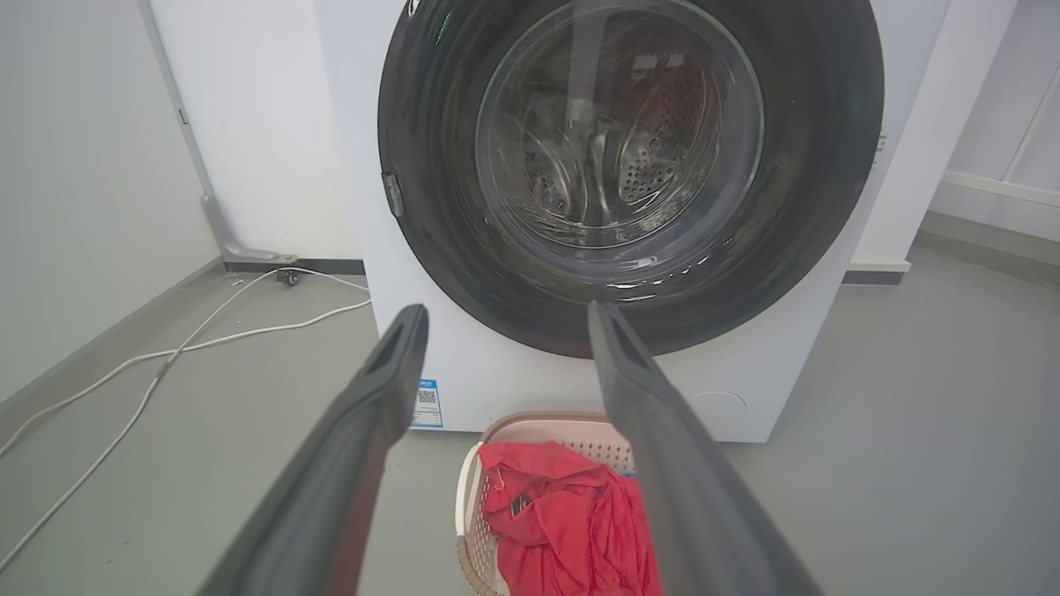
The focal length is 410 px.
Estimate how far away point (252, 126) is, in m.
1.007
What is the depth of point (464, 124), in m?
0.425
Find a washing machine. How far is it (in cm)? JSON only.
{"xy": [609, 150], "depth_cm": 48.0}
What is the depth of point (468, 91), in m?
0.407
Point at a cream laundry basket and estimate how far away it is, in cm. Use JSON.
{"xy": [583, 431], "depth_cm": 56.1}
